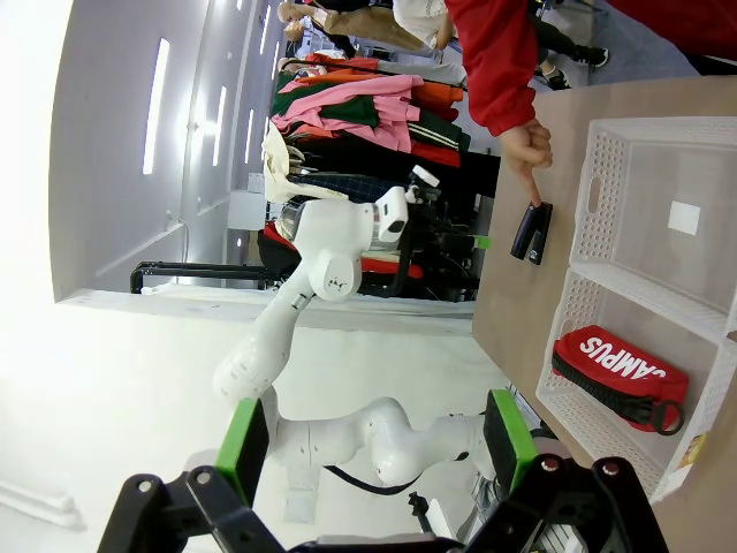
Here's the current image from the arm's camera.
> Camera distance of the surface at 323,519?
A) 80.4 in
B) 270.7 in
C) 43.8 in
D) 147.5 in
A
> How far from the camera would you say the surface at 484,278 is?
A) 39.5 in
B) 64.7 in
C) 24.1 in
A
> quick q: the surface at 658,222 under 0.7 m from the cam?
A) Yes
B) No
A
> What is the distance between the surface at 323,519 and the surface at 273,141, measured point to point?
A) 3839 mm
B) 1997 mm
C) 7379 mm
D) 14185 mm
B
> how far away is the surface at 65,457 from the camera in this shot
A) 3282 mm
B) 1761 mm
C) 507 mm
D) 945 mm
B
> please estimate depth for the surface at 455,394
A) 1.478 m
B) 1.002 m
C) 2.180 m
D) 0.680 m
C
